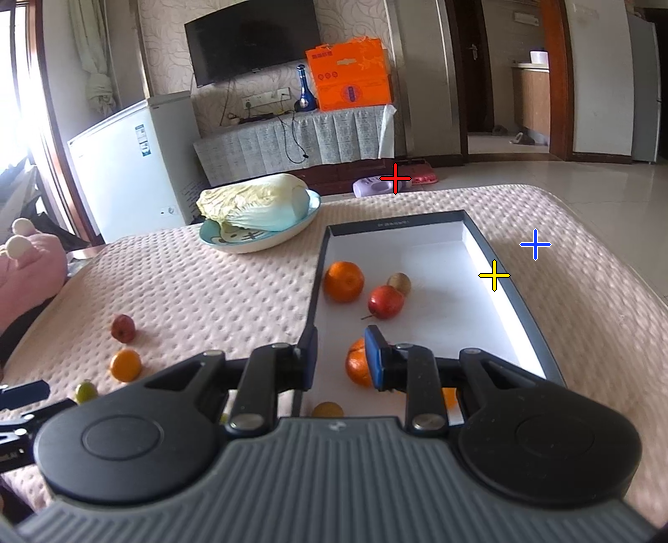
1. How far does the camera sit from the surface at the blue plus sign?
33.8 centimetres
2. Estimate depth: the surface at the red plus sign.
167.7 centimetres
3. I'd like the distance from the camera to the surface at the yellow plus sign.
26.8 centimetres
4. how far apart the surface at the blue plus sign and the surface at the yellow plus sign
13.0 centimetres
